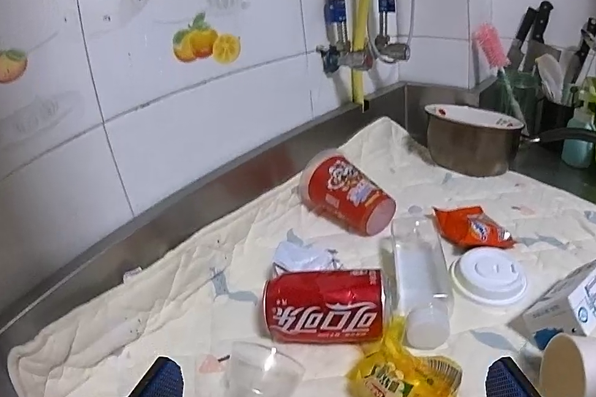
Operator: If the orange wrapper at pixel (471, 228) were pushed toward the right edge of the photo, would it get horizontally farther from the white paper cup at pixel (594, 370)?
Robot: no
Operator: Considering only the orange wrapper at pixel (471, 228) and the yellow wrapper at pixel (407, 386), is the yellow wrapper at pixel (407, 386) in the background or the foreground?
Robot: the foreground
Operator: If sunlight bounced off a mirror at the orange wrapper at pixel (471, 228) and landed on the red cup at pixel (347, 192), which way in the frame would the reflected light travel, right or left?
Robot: left
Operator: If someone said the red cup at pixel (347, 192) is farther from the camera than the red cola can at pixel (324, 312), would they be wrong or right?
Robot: right
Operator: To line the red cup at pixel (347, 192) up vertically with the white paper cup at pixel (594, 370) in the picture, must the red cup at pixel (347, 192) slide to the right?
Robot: yes
